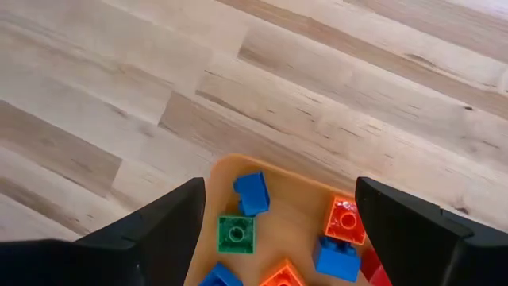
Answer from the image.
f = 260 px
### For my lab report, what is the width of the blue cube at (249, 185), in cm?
About 2.3 cm, judging by the image.

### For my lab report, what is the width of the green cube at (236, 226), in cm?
About 3.3 cm, judging by the image.

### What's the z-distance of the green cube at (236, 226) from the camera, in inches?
About 8.7 in from the camera.

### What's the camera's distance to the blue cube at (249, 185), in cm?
It's about 21.1 cm away.

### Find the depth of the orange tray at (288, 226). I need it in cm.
Around 23.9 cm.

